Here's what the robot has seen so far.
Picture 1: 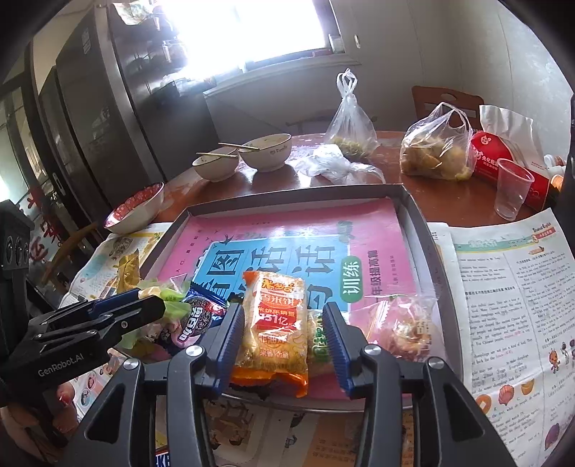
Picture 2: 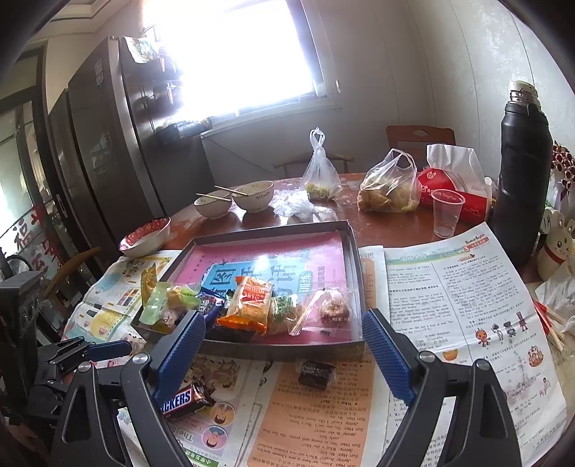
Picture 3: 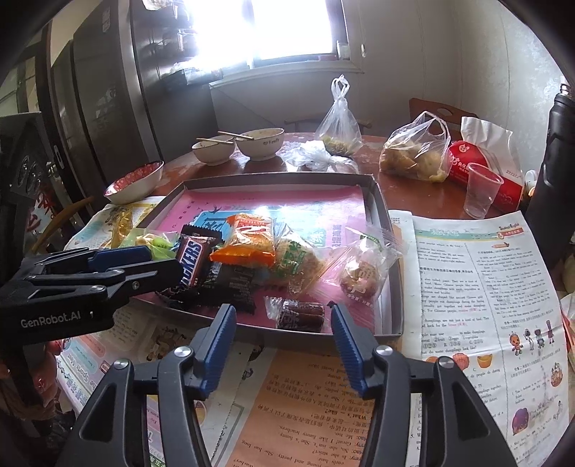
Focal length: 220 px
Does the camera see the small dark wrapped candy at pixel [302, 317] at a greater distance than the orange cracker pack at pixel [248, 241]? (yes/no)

no

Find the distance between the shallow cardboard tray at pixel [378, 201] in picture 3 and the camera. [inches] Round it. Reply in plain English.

Along the camera's viewing axis, the shallow cardboard tray at pixel [378, 201] in picture 3 is 10 inches out.

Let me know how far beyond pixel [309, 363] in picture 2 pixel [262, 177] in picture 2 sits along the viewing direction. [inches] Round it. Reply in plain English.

The additional distance from the camera to pixel [262, 177] in picture 2, beyond pixel [309, 363] in picture 2, is 48 inches.

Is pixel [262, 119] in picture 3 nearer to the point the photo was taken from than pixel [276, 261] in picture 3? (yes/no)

no

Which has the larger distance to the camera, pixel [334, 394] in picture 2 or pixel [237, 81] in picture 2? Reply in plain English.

As for pixel [334, 394] in picture 2 and pixel [237, 81] in picture 2, the farther away is pixel [237, 81] in picture 2.

